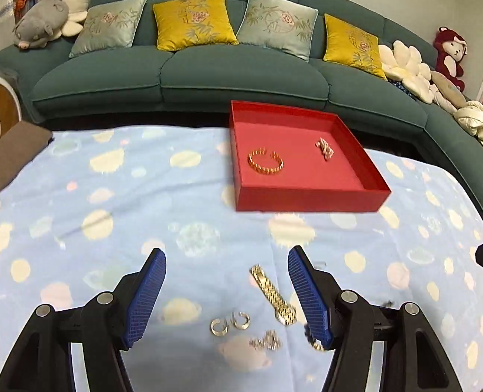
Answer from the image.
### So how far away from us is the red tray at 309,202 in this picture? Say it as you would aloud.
Two hundred ninety-nine millimetres

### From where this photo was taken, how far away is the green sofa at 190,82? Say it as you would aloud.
Seven hundred ninety-five millimetres

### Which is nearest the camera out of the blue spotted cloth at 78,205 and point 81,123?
The blue spotted cloth at 78,205

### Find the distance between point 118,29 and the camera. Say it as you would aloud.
Eight hundred fifty millimetres

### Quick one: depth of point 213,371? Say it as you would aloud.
One hundred sixty-nine millimetres

